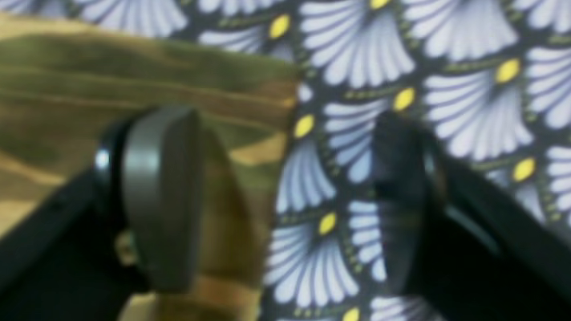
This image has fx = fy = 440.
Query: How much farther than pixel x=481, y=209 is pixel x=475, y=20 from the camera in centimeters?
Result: Roughly 3.9 centimeters
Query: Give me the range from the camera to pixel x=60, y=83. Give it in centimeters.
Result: Roughly 11.5 centimeters
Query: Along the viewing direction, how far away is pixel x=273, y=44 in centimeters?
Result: Roughly 11.3 centimeters
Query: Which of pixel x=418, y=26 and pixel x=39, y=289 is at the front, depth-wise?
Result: Pixel x=39, y=289
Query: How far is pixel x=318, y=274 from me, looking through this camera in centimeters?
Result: Roughly 11.7 centimeters
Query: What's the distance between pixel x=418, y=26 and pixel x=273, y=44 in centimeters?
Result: Roughly 3.7 centimeters
